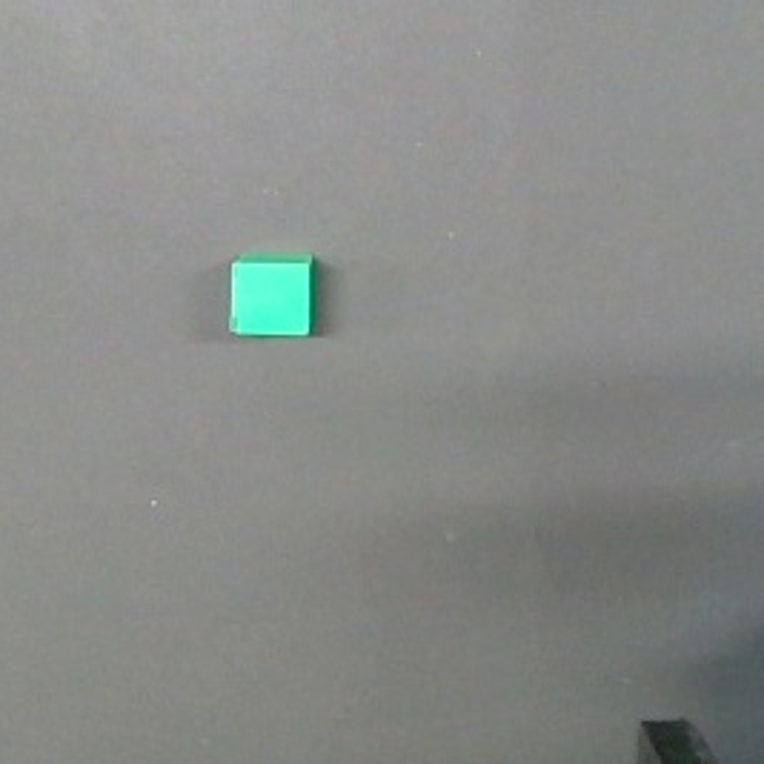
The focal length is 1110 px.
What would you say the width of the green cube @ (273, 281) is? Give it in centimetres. Edge to edge, the green cube @ (273, 281) spans 3.8 centimetres.
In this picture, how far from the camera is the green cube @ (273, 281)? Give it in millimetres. Measured from the camera, the green cube @ (273, 281) is 536 millimetres away.
